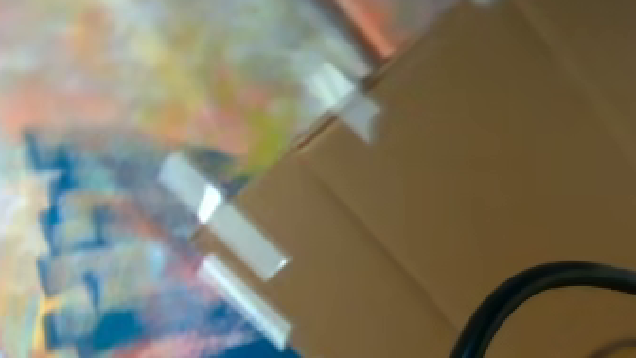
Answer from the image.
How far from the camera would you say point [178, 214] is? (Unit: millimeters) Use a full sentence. The camera sees point [178, 214] at a depth of 969 mm.
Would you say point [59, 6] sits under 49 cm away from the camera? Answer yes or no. No
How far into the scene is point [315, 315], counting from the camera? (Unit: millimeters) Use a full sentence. Point [315, 315] lies at roughly 965 mm from the camera.
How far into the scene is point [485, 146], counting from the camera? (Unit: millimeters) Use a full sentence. Measured from the camera, point [485, 146] is 903 mm away.
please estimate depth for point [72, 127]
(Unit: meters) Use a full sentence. Point [72, 127] appears at a camera distance of 0.968 m.
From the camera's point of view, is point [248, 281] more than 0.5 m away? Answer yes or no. Yes
